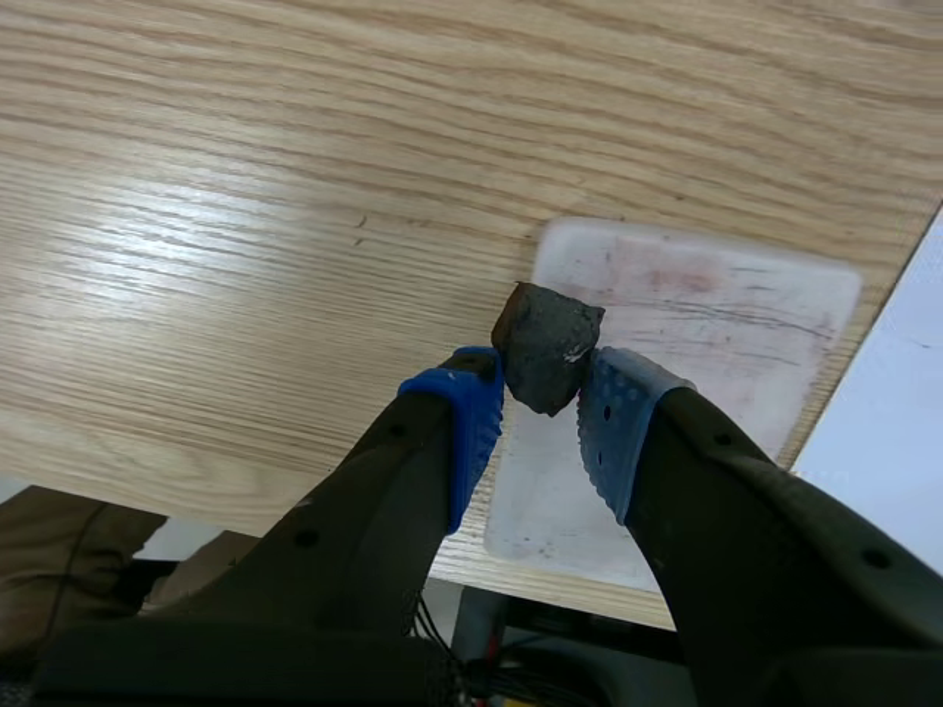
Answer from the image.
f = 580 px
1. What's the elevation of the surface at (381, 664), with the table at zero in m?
0.091 m
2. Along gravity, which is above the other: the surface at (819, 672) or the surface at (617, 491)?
the surface at (819, 672)
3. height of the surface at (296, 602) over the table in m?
0.080 m
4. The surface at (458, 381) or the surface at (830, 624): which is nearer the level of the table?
the surface at (458, 381)
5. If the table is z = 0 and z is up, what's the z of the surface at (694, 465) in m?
0.038 m
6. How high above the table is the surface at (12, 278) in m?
0.000 m
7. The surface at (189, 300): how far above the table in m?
0.000 m
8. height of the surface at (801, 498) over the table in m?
0.052 m
